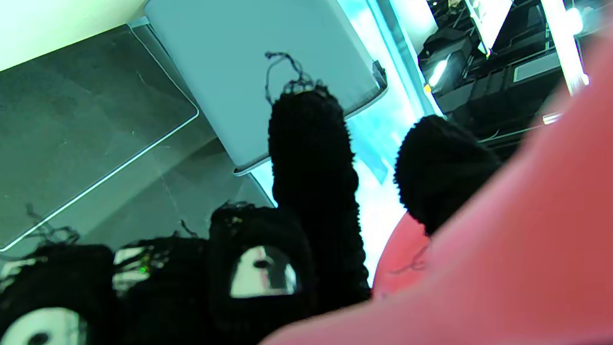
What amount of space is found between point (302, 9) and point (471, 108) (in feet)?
12.310

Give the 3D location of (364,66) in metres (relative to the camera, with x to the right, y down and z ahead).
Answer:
(0.061, -0.115, 0.388)

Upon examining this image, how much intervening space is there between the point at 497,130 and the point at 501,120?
10.5 centimetres

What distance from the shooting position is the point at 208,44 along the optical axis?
419 mm

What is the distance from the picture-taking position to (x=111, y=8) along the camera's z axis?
1.193 ft

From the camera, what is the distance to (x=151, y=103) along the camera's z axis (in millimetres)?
500

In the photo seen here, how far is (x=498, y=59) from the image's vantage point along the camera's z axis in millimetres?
3899

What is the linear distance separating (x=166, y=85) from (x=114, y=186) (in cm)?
18.5

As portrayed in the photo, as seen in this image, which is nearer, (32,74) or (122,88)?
(32,74)

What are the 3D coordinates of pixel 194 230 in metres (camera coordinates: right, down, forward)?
(-0.161, 0.084, 0.484)

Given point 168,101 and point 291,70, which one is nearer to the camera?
point 291,70

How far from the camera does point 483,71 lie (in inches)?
156.05

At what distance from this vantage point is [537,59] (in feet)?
11.545

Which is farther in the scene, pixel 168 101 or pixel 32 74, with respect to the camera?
pixel 168 101

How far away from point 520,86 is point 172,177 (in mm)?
3762

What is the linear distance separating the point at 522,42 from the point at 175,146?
4300mm

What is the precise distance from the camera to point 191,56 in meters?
0.430

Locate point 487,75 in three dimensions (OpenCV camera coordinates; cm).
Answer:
(188.3, -101.5, 386.9)

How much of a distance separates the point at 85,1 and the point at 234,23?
0.507 feet

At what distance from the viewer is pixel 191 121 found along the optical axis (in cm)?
53.5

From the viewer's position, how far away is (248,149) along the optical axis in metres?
0.466

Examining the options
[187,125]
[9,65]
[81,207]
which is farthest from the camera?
[187,125]

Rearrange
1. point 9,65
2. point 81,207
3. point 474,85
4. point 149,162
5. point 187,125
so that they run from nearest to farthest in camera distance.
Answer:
1. point 9,65
2. point 81,207
3. point 149,162
4. point 187,125
5. point 474,85
